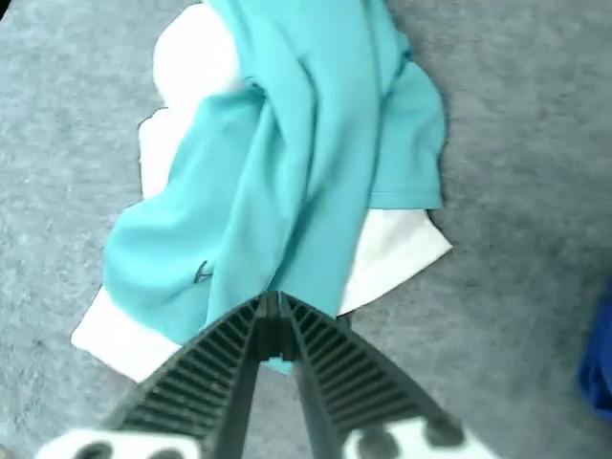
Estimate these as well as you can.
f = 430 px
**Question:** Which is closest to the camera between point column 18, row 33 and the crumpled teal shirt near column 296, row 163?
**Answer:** the crumpled teal shirt near column 296, row 163

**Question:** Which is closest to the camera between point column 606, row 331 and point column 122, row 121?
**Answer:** point column 606, row 331

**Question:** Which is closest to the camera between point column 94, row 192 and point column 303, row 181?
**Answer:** point column 303, row 181

